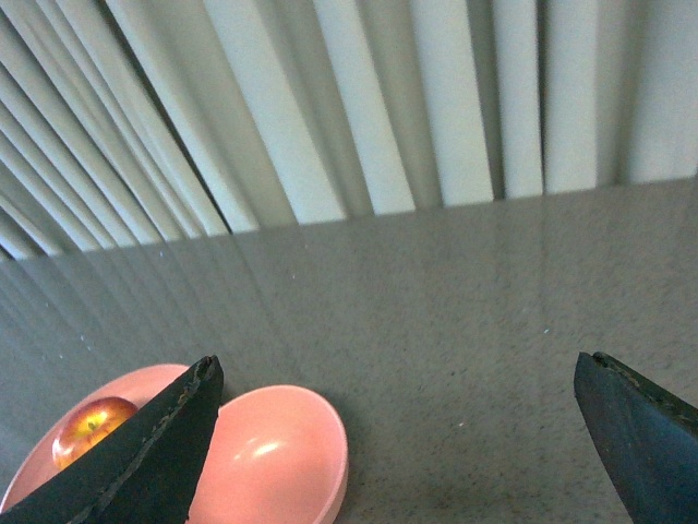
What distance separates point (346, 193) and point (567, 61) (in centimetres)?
32.4

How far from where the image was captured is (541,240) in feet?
1.603

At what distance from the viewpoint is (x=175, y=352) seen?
51.5 cm

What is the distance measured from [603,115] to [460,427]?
41.1 centimetres

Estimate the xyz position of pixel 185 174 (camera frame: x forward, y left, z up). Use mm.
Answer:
(660, 249, 142)

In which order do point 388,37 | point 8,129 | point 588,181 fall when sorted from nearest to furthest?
point 388,37 → point 588,181 → point 8,129

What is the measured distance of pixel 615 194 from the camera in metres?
0.514

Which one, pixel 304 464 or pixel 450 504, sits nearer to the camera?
pixel 450 504

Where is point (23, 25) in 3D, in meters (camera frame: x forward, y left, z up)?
(0.546, 0.413, 0.306)

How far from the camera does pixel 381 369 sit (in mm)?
410

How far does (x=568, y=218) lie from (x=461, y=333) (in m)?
0.208

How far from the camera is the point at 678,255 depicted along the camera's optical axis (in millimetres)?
420

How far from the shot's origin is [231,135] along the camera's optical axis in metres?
0.628

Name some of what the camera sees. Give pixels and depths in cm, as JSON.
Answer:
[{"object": "apple", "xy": [93, 426], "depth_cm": 36.6}, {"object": "bowl", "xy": [278, 459], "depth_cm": 35.7}]

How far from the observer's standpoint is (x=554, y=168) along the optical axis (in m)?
0.550

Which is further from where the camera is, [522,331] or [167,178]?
[167,178]

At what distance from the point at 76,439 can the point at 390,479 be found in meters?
0.261

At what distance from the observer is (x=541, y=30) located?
1.538 ft
